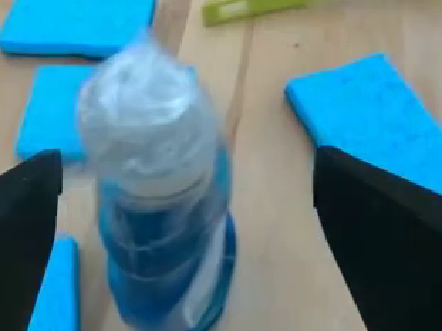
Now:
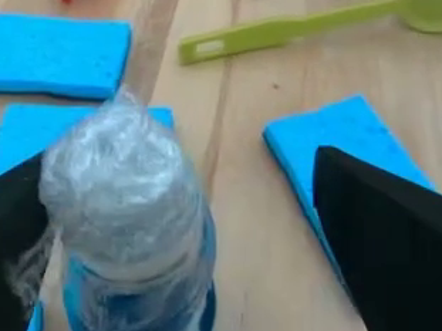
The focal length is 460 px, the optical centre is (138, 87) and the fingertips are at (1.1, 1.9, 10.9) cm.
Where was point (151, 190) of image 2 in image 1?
[169, 113]
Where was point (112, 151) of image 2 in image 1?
[135, 81]
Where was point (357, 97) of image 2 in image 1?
[378, 55]
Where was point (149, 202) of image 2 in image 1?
[168, 122]
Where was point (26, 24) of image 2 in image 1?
out of view
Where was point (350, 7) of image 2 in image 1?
out of view
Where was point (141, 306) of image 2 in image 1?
[165, 223]
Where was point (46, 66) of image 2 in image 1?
[75, 28]
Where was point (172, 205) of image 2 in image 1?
[189, 126]
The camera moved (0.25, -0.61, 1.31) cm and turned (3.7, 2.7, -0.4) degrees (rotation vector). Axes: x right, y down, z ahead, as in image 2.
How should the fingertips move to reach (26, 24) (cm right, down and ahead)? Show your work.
In image 1: out of view, so can't triangulate
Depth ≈ 33.2 cm
Right of the camera = (x - centre x) · depth / focal length = (26 - 138) · 33.2 / 460 = -8.1 cm
Down from the camera = (y - centre y) · depth / focal length = (24 - 87) · 33.2 / 460 = -4.5 cm
Offset = (right, down, depth) - fingertips = (-8.1, -4.5, 33.2) - (1.1, 1.9, 10.9) = (-9.2, -6.4, 22.3) cm
Between the fingers? no
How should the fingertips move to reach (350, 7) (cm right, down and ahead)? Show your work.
In image 1: out of view, so can't triangulate
Depth ≈ 30.9 cm
Right of the camera = (x - centre x) · depth / focal length = (350 - 138) · 30.9 / 460 = 14.2 cm
Down from the camera = (y - centre y) · depth / focal length = (7 - 87) · 30.9 / 460 = -5.4 cm
Offset = (right, down, depth) - fingertips = (14.2, -5.4, 30.9) - (1.1, 1.9, 10.9) = (13.1, -7.3, 20.0) cm
Between the fingers? no
